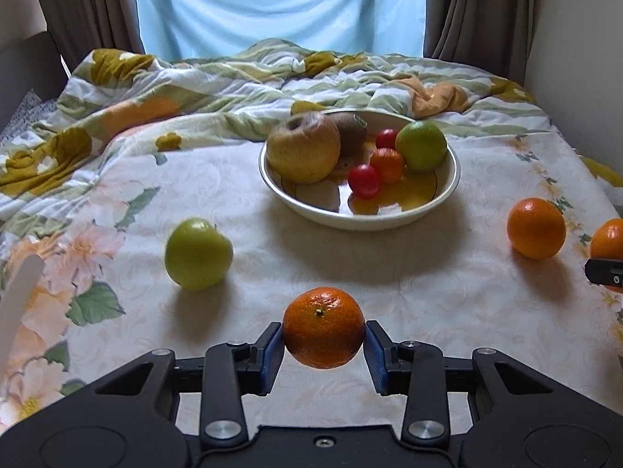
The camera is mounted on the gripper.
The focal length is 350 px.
As seen in the photo, which lies farther from the camera: the large yellow-brown apple located at column 302, row 149 or the flowered quilt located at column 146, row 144?
(A) the flowered quilt
(B) the large yellow-brown apple
-> A
In three-dimensional space, how far apart are the flowered quilt located at column 146, row 144 and the greenish apple located at column 197, row 253?
(A) 44 inches
(B) 24 inches
(C) 14 inches
(D) 8 inches
-> B
Can the hand, opened 0.56 inches, get around the orange located at column 323, row 322?
(A) No
(B) Yes
-> A
How wide do my fingers need to spread to hold the large yellow-brown apple located at column 302, row 149?
(A) 6 inches
(B) 3 inches
-> B
Estimate the distance between the camera and the greenish apple located at column 197, row 253.
(A) 5 inches
(B) 7 inches
(C) 9 inches
-> C
